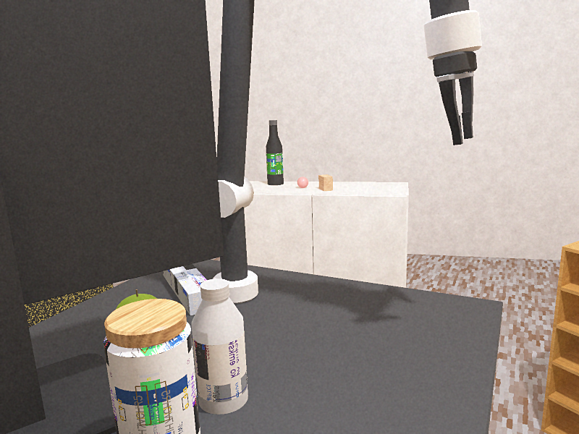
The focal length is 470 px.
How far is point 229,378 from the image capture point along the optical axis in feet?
1.619

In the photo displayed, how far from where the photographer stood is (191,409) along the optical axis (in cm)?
42.3

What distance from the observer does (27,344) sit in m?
0.464

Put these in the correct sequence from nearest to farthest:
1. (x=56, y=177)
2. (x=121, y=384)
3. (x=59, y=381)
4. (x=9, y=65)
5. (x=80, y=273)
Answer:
1. (x=121, y=384)
2. (x=9, y=65)
3. (x=56, y=177)
4. (x=80, y=273)
5. (x=59, y=381)

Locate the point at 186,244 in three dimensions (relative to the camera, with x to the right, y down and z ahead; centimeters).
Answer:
(-12.7, 3.4, 57.6)

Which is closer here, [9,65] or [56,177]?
[9,65]

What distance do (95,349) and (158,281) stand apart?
0.805 feet

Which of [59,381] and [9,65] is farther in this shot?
[59,381]

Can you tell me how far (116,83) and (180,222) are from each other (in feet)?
0.562

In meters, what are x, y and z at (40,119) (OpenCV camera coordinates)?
(-0.244, -0.095, 0.459)

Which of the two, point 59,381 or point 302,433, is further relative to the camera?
point 59,381

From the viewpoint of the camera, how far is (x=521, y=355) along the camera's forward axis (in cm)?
229.1

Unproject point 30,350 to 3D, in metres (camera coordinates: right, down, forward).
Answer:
(-0.258, 0.133, 0.467)

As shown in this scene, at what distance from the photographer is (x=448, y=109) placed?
568mm

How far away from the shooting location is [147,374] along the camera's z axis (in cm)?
38.7

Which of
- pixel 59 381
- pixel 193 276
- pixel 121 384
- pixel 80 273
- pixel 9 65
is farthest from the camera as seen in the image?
pixel 193 276

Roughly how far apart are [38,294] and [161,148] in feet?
0.660

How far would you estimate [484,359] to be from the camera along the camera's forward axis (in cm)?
58.6

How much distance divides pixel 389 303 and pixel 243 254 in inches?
9.78

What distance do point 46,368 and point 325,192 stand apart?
1.094 metres

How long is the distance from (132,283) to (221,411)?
44.3 cm

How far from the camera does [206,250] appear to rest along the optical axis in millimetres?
594

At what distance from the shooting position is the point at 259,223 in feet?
5.181
